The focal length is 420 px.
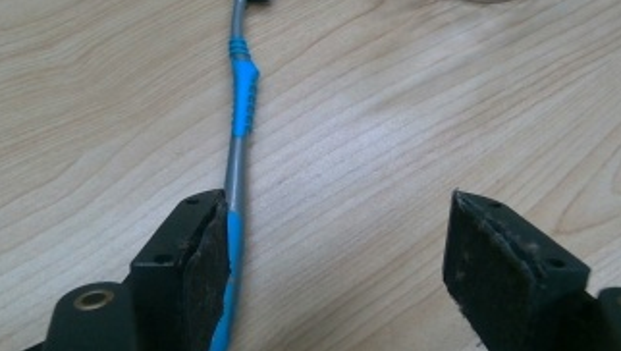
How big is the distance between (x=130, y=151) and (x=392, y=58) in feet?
0.39

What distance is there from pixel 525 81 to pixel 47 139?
204 millimetres

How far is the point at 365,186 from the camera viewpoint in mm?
163

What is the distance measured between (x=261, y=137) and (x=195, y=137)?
27 millimetres

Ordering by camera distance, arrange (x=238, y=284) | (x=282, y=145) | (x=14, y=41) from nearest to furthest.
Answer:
1. (x=238, y=284)
2. (x=282, y=145)
3. (x=14, y=41)

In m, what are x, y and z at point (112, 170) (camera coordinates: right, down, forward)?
(-0.079, -0.002, 0.163)

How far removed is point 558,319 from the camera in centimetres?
7.0

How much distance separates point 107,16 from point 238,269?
0.14 m

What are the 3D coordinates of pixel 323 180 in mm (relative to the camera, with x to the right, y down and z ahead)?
(5, 2, 163)

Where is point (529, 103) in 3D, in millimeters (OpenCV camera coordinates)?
(93, -31, 181)

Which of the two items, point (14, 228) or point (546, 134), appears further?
point (546, 134)

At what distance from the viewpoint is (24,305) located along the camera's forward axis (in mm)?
140

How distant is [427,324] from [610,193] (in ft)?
0.30

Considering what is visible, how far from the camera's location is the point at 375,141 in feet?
0.56

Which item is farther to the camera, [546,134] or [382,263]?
[546,134]

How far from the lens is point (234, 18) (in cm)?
18.7

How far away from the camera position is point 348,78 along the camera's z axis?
0.608ft

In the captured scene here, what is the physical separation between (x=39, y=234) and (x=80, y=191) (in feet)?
0.07

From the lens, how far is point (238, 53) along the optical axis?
178 millimetres

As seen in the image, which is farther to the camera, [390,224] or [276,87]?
[276,87]

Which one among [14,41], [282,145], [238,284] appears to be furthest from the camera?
[14,41]

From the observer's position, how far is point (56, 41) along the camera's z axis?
0.19m

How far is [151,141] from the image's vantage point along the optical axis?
6.66 inches
